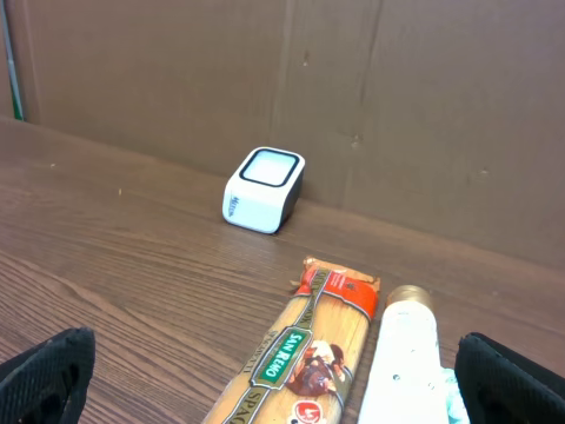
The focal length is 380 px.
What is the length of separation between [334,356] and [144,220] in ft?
1.146

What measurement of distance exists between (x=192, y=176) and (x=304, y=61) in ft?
0.938

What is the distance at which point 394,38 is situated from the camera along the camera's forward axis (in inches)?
21.18

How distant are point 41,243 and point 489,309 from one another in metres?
0.535

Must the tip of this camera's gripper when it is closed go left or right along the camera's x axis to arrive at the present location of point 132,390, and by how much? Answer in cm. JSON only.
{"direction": "left", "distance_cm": 11.3}

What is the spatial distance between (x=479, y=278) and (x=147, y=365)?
417mm

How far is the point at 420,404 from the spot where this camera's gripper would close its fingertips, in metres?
0.227

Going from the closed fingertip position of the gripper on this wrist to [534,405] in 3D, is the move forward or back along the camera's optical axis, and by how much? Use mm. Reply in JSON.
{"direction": "back", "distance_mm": 27}

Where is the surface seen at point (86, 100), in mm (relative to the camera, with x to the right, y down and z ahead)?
(-449, -255, 861)

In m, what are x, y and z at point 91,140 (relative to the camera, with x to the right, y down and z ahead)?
(-0.456, -0.170, 0.897)

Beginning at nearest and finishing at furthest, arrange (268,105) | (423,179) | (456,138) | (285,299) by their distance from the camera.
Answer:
(285,299), (456,138), (423,179), (268,105)

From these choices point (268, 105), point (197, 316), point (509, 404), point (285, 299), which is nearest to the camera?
point (509, 404)

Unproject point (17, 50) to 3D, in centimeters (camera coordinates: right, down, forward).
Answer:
(-65.1, -39.7, 91.4)

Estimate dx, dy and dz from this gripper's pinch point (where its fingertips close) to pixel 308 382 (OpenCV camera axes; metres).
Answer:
(0.021, 0.087, 0.177)

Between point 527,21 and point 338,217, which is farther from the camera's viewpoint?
point 338,217

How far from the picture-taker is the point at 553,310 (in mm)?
458

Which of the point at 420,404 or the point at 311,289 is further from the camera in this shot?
the point at 311,289

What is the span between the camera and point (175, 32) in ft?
2.269

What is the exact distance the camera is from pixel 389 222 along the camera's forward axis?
633mm

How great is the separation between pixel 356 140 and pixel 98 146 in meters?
0.545

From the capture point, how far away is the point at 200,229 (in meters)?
0.534

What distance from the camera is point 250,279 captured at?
440 millimetres

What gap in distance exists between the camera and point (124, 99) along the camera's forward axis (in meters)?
0.805

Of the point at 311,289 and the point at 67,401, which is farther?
the point at 311,289

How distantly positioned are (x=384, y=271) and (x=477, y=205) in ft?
0.636

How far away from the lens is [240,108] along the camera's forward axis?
685mm

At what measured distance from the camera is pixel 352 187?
2.109 feet
